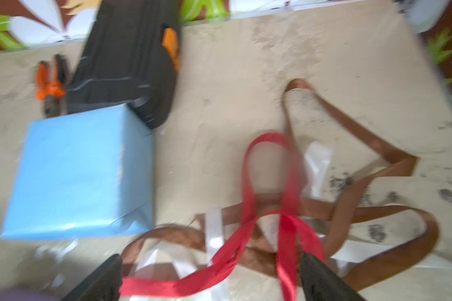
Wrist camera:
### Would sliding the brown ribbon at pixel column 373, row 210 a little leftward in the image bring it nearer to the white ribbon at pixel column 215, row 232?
yes

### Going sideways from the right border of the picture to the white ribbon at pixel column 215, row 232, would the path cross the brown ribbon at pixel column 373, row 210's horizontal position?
yes

